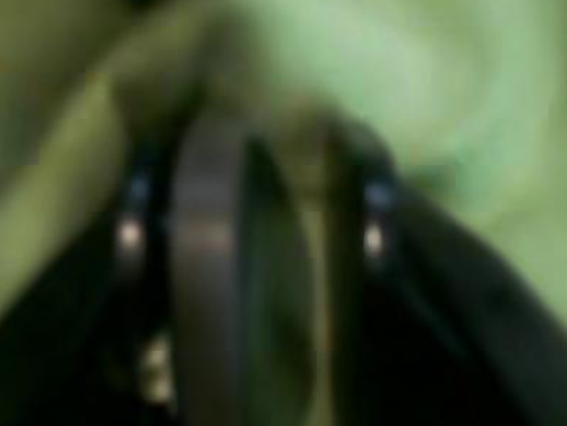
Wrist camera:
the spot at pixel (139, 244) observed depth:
0.09 m
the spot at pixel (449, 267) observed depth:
0.08 m
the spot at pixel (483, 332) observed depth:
0.08 m
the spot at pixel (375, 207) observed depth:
0.09 m
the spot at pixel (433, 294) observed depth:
0.08 m
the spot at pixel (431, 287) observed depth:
0.08 m
